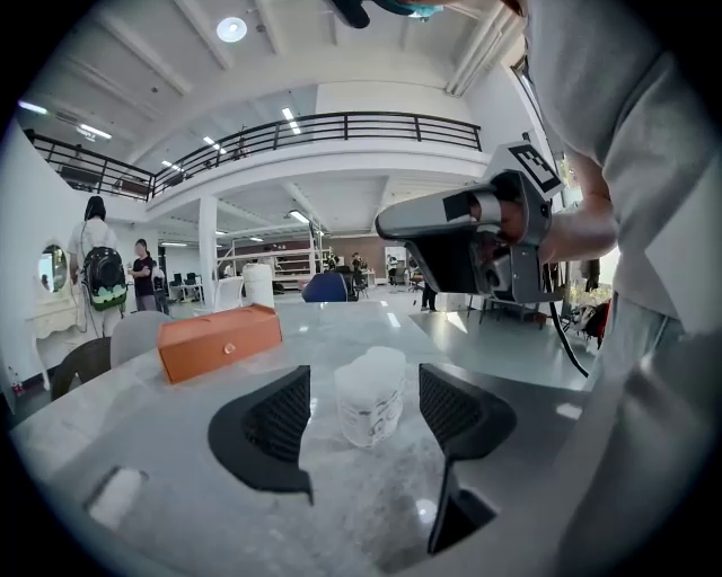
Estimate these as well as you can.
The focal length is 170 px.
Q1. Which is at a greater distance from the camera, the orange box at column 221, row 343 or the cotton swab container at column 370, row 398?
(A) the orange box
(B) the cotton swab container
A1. A

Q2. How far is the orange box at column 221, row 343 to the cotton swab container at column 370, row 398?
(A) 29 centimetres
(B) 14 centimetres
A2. A

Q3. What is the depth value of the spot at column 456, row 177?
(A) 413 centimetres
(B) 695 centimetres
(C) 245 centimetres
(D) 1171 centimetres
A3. C

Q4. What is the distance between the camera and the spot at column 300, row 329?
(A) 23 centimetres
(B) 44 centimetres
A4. B

